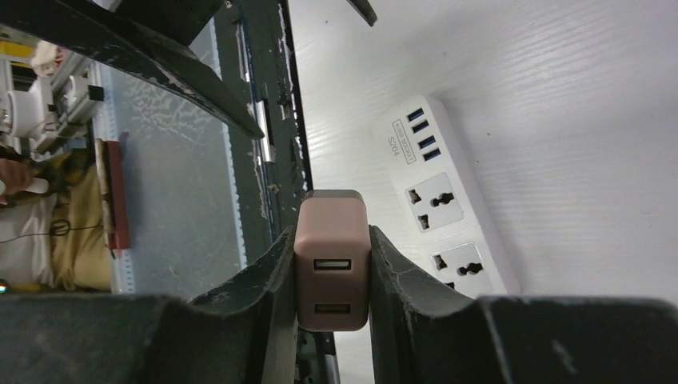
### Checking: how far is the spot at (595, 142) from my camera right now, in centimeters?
20.6

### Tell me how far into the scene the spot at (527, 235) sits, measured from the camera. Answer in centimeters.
23.1

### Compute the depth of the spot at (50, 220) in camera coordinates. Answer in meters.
0.894

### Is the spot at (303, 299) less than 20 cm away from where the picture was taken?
Yes

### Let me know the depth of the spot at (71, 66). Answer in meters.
0.727

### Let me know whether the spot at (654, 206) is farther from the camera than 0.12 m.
Yes

